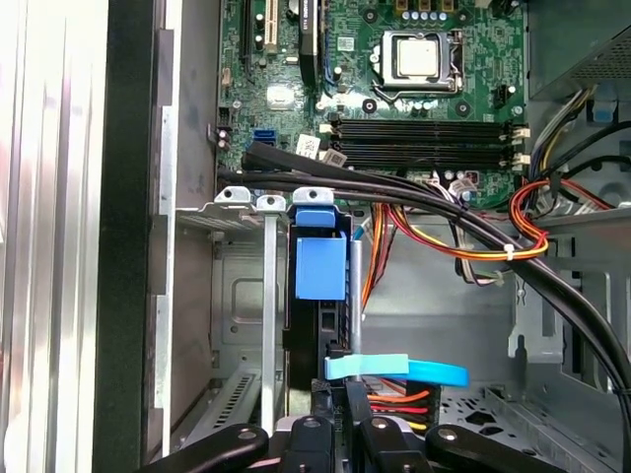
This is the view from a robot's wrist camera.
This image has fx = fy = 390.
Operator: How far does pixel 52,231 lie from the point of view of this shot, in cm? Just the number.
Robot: 32.1
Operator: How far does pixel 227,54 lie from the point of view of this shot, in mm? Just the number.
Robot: 309
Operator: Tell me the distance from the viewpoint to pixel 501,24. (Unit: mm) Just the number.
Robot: 313
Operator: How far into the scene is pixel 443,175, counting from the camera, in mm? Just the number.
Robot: 299
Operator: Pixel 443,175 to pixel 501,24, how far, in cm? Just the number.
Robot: 13.8
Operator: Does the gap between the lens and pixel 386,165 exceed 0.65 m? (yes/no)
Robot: no
